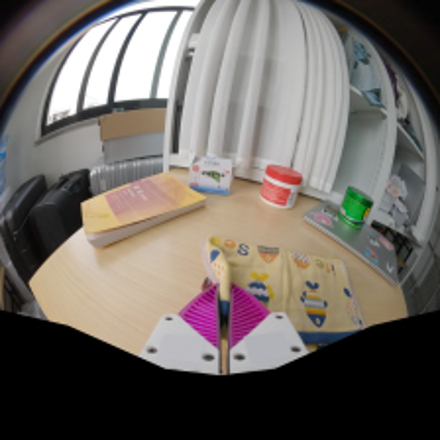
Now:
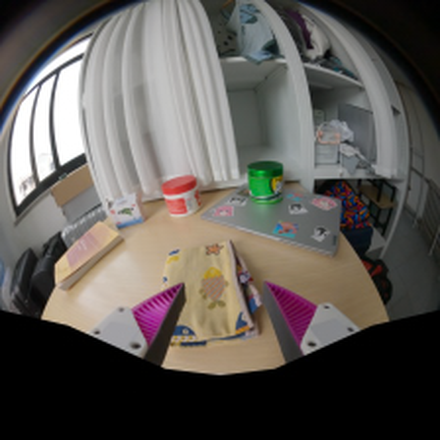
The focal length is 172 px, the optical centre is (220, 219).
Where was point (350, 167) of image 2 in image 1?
[398, 221]
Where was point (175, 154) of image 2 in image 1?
[283, 142]
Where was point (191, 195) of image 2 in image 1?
[296, 190]
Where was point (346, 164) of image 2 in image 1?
[396, 217]
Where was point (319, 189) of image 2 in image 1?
hidden
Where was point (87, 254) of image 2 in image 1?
[151, 207]
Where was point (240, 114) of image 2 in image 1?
hidden
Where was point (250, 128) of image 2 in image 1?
hidden
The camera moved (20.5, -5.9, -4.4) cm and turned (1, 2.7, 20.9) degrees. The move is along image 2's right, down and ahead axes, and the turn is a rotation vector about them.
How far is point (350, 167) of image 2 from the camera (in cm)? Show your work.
In image 1: (398, 221)
Lens distortion: too large to triangulate
Depth by eye ≈ 46.3 cm
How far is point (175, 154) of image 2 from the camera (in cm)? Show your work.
In image 1: (283, 142)
Lens distortion: too large to triangulate
Depth by eye ≈ 48.0 cm
